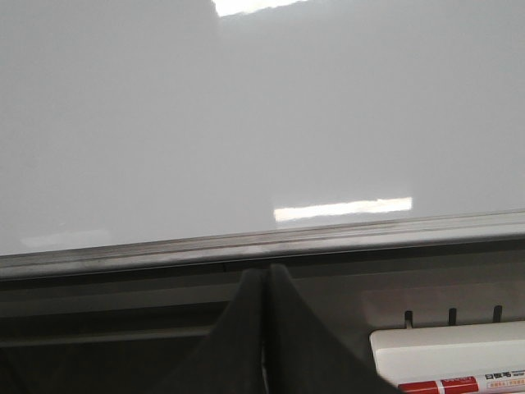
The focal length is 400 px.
To fix the centring error on the white box at (x=451, y=357), should the camera be rotated right or left?
a: left
b: right
b
If the camera pans right, will the white box at (x=451, y=357) drift toward the middle of the frame?
a: no
b: yes
b
